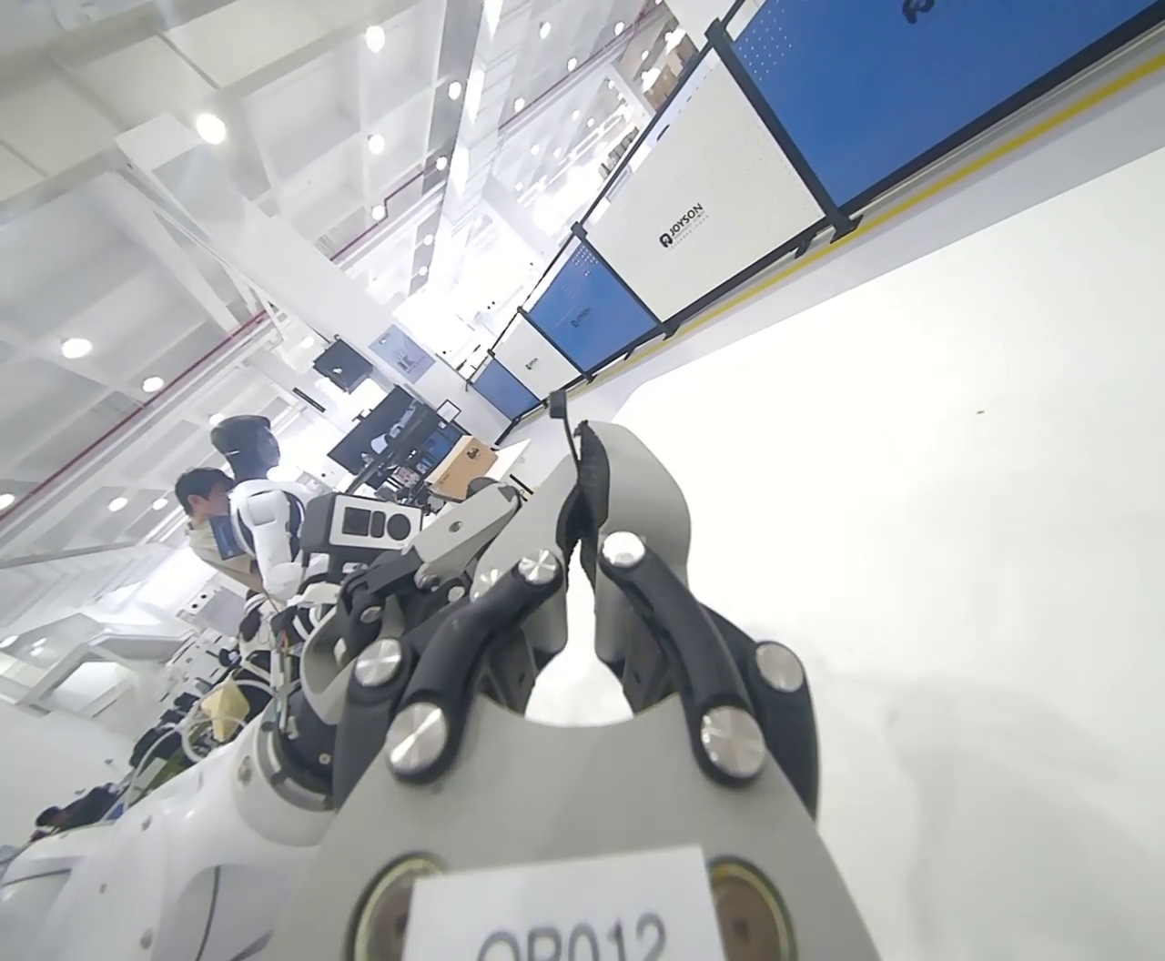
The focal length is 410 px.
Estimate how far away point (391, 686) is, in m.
0.07
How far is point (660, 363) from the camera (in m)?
2.74
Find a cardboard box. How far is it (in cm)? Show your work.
Position in the image: (471, 459)
Opposite edges: (440, 494), (483, 444)
Span in pixels = sqrt((483 - 440)^2 + (494 - 444)^2) = 66 px
Actual span ≈ 26.7 cm
Depth = focal length * actual span / span in pixels = 410 * 26.7 / 66 = 165.9 cm
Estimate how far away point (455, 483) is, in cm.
166.1
